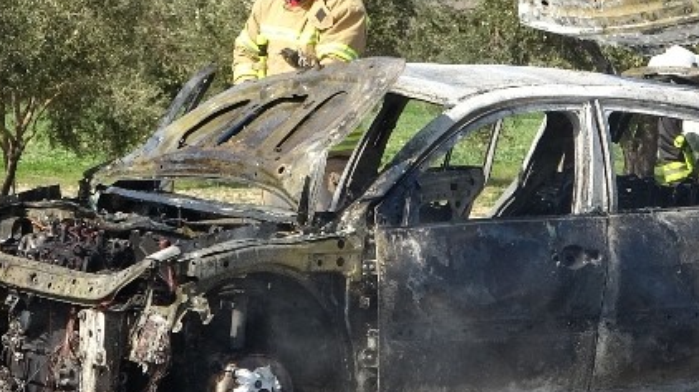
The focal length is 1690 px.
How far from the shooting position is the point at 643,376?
718cm

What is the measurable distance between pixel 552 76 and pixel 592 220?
78cm

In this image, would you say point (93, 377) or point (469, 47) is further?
point (469, 47)

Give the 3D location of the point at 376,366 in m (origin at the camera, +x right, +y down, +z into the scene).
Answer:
(0.11, 0.66, 6.57)

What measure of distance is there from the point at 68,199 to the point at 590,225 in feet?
7.64

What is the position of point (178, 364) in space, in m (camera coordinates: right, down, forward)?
(-0.65, 0.64, 6.43)

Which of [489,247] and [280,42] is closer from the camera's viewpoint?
[489,247]

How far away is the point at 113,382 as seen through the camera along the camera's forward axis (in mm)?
6345

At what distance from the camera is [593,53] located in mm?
9371

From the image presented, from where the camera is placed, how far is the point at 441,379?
6699 mm

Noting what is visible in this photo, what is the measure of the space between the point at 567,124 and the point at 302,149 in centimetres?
128

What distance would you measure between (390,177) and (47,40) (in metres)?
19.7

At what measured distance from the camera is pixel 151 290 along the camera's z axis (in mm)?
6213

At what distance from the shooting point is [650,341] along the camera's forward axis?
715cm

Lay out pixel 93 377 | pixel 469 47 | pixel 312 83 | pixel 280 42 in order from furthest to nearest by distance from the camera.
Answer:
pixel 469 47 → pixel 280 42 → pixel 312 83 → pixel 93 377

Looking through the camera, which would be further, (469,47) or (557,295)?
(469,47)

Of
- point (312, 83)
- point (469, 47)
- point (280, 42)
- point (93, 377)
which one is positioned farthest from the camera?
point (469, 47)

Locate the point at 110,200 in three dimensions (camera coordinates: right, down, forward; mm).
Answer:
(-1072, 22, 7548)

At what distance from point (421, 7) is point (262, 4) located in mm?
18825

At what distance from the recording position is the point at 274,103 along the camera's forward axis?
749 centimetres

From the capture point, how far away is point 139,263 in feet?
20.3

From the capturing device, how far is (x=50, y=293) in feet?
21.1

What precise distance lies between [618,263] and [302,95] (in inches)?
61.6
